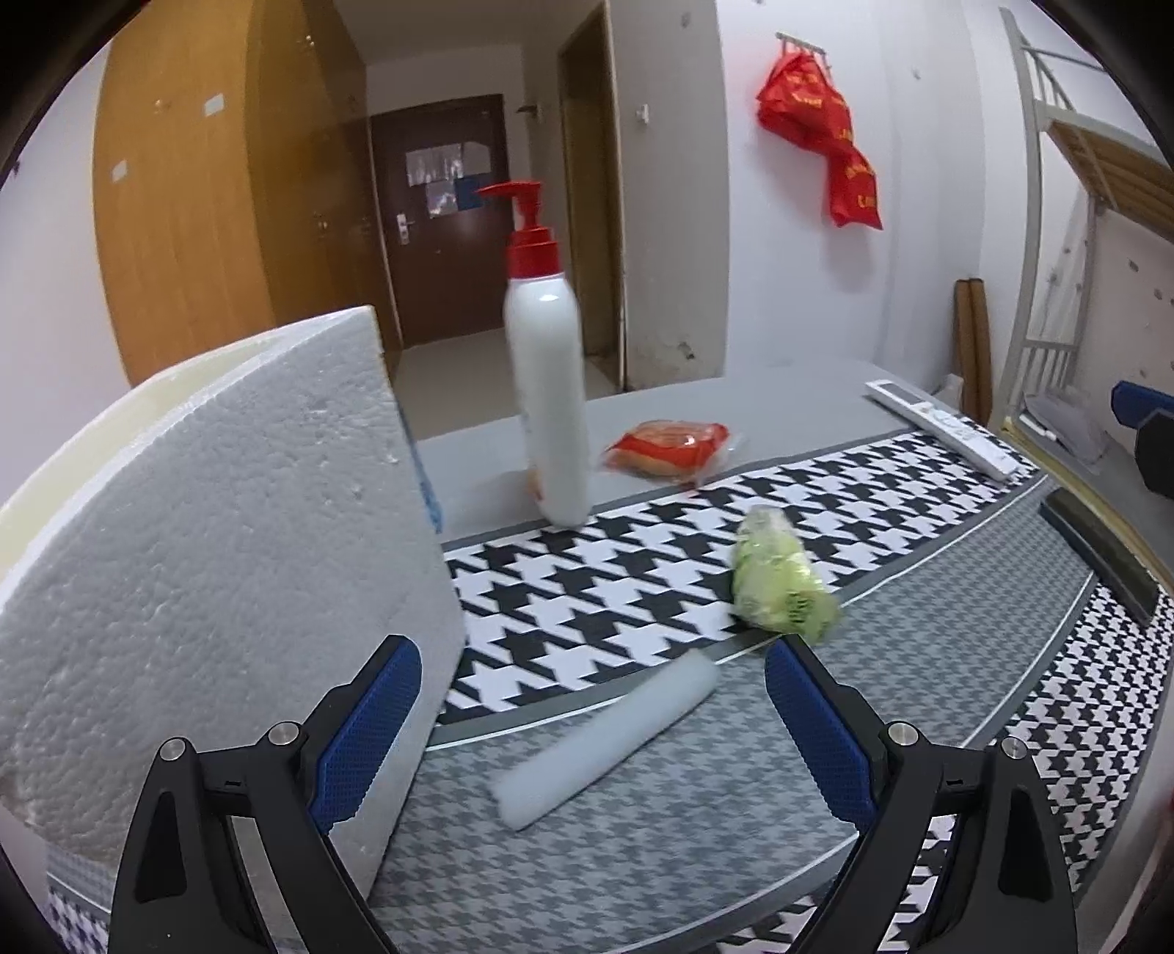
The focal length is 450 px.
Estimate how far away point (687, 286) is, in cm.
137.7
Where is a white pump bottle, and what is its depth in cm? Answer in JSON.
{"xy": [551, 388], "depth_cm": 22.3}
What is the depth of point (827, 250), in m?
1.15
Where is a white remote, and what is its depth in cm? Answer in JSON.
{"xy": [946, 425], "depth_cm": 32.8}
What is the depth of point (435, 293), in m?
3.17
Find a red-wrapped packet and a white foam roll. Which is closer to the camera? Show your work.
Red-wrapped packet: pixel (668, 448), depth ≈ 30.6 cm
White foam roll: pixel (608, 734), depth ≈ 16.2 cm
Depths: 16.2 < 30.6
Closer: white foam roll
